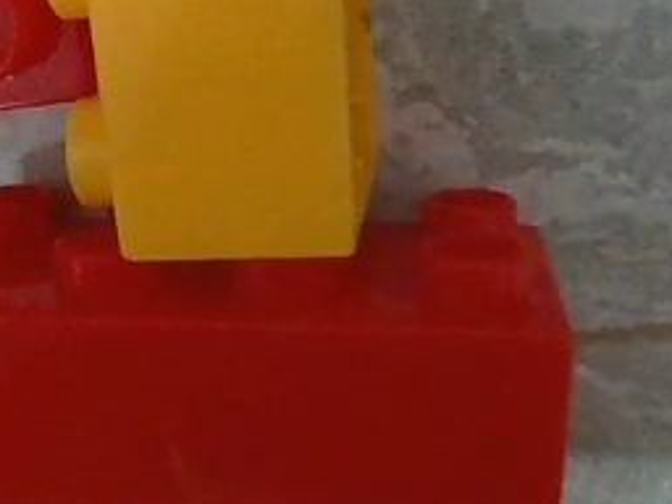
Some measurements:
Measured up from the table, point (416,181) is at 0.0 in.
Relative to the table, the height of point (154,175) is 1.2 in.
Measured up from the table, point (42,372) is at 1.3 in.
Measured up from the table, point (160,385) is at 1.3 in.
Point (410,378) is 1.3 in above the table.
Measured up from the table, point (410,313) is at 1.2 in.
